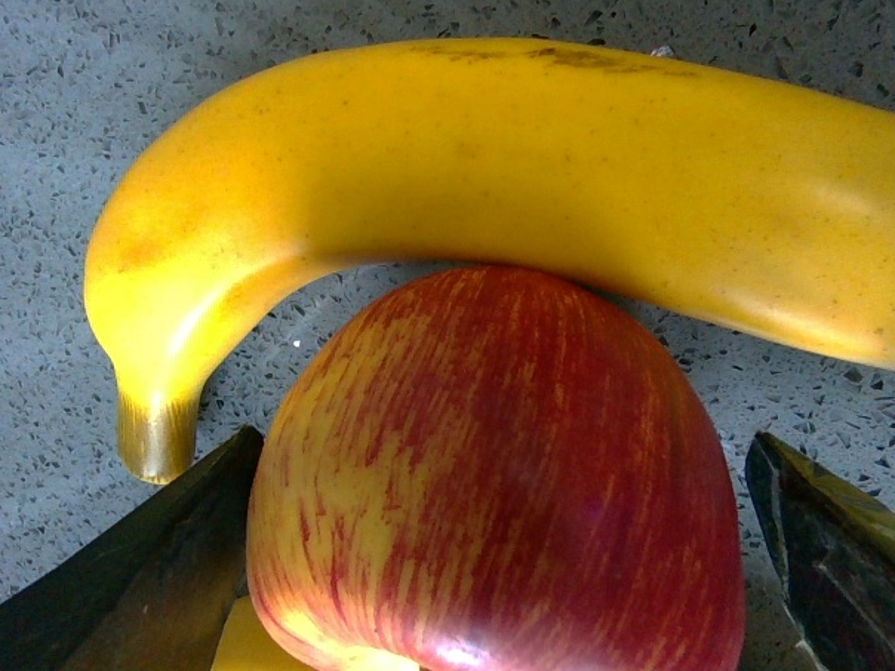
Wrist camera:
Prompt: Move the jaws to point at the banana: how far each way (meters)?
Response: The move is 0.033 m to the right and 0.043 m up.

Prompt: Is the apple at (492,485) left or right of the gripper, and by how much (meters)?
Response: About 0.004 m to the left, I think.

